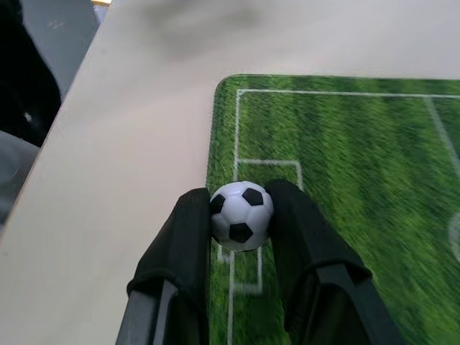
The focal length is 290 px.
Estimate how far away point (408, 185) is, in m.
0.128
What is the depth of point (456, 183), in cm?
12.7
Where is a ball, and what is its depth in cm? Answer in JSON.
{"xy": [241, 205], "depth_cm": 8.3}
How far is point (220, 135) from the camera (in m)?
0.145
